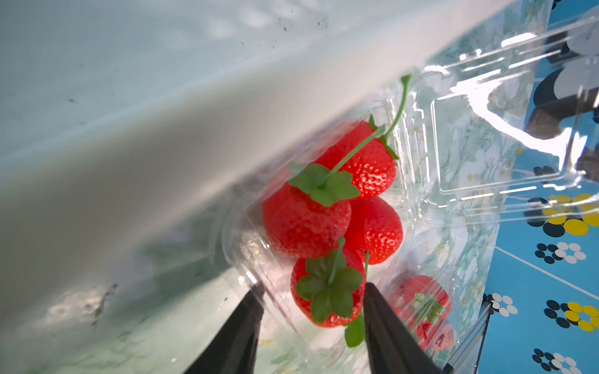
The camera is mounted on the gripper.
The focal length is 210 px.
the strawberry @ column 375, row 231 position wrt fingertips ... Right 37 millimeters, up 10 millimeters, forward 28 millimeters.
